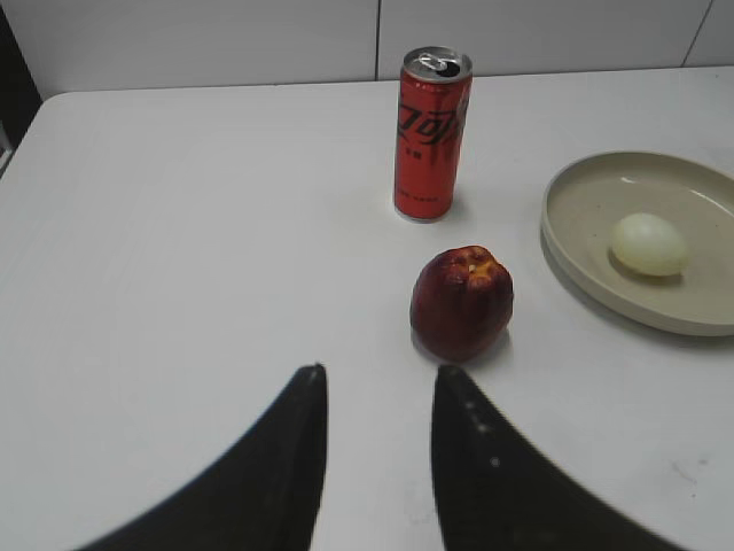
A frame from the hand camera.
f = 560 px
Depth to the spot at (382, 496), please. In millimetres, please. Reply in plain English.
The estimated depth of the spot at (382, 496) from the camera is 325 millimeters.
The spot at (616, 274) vs the spot at (657, 455), which is nearer the lens? Reply in plain English.
In the depth comparison of the spot at (616, 274) and the spot at (657, 455), the closer one is the spot at (657, 455).
what depth is the spot at (715, 404) at
In millimetres, please. Reply in plain English.
The camera is separated from the spot at (715, 404) by 362 millimeters.
Tell me which of the spot at (649, 246) and the spot at (330, 187) is more distant from the lens. Reply in plain English.
Between the spot at (649, 246) and the spot at (330, 187), the object deeper in the scene is the spot at (330, 187).
If I drew a straight line from the spot at (616, 274) to the spot at (715, 404), how long would it be, in millimetres? Reply in plain English.
From the spot at (616, 274) to the spot at (715, 404) it is 115 millimeters.
How far off is the spot at (671, 505) from whoever took this picture, in millimetres? Reply in plain English.
Looking through the camera, the spot at (671, 505) is about 319 millimeters away.
What distance is there between the spot at (657, 455) and the spot at (671, 505), in millimetres? Reply in plain English.
The straight-line distance between the spot at (657, 455) and the spot at (671, 505) is 30 millimeters.
